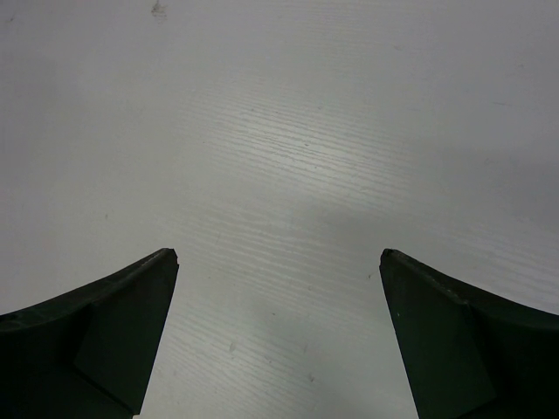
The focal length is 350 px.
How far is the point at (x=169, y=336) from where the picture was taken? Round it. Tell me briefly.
The range from the camera to the point at (x=169, y=336) is 9 inches.

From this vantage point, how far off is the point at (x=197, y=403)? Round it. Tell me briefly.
The point at (x=197, y=403) sits 9 inches from the camera.

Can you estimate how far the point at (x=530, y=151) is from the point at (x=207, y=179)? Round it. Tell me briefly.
Straight-line distance, the point at (x=207, y=179) to the point at (x=530, y=151): 8 inches.

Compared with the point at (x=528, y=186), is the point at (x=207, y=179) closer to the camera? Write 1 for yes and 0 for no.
0

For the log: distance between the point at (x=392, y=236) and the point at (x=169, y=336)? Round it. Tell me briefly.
The 3D distance between the point at (x=392, y=236) and the point at (x=169, y=336) comes to 6 inches.

